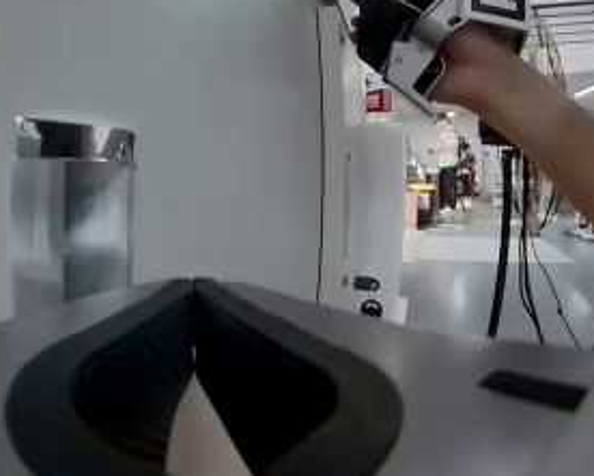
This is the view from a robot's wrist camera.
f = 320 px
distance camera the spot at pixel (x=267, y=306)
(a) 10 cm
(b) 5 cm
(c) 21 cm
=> (a)
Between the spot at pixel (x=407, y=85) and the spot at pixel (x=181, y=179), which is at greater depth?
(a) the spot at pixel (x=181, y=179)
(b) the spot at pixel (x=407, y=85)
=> (b)
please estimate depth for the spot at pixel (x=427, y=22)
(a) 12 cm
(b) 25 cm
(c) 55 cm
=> (b)
